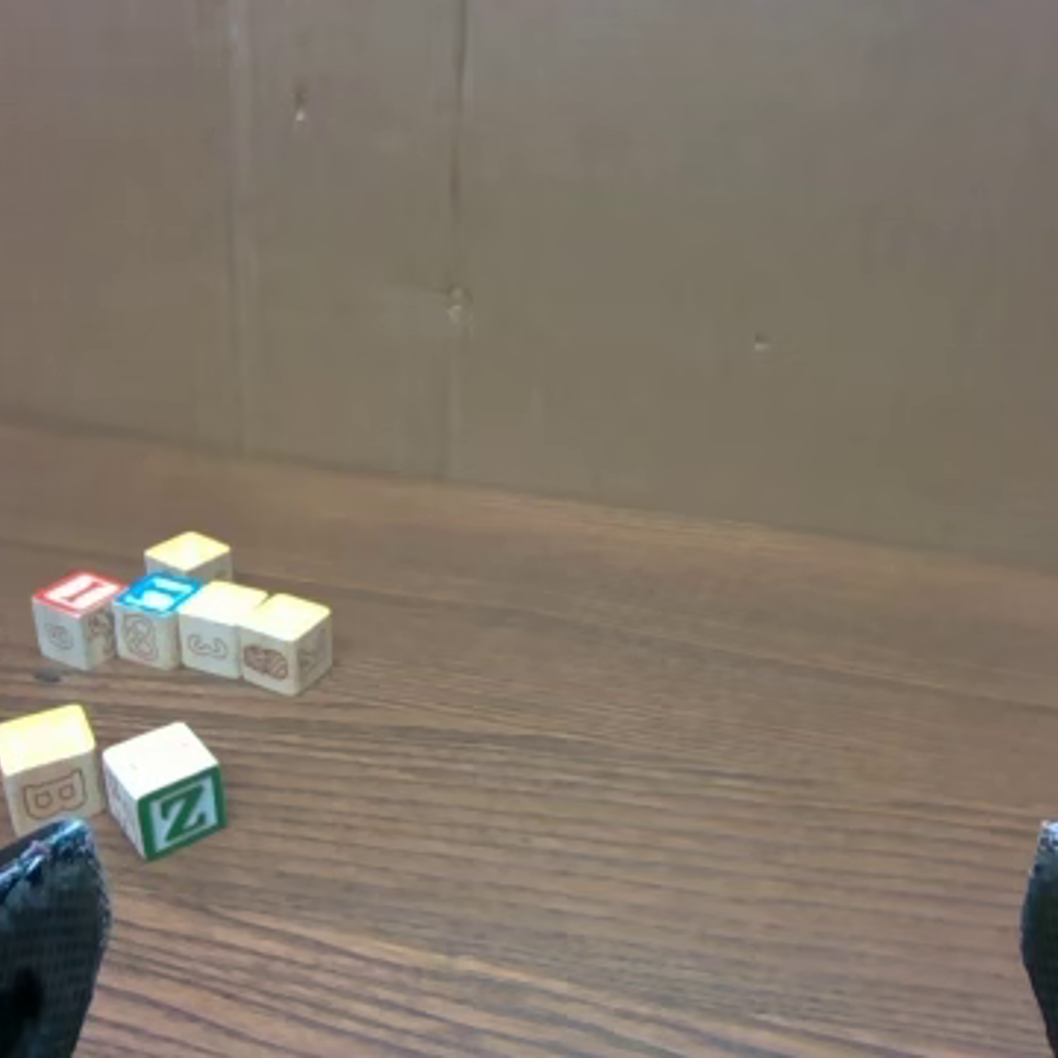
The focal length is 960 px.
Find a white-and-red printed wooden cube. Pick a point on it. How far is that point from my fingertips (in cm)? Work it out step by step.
Where the fingertips would meet: pixel (556, 875), depth ≈ 9.5 cm
White-and-red printed wooden cube: pixel (74, 618), depth ≈ 41.5 cm
Ahead = object depth - fingertip depth = 41.5 - 9.5 = 32.0 cm
Right of the fingertips ≈ -21.1 cm
Down from the fingertips ≈ 0.6 cm
Total distance = √(ahead² + right² + down²) = √(32.0² + (-21.1)² + 0.6²) = 38.3 cm
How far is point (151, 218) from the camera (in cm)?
61.4
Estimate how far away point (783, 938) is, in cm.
32.2
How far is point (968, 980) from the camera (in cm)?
31.2
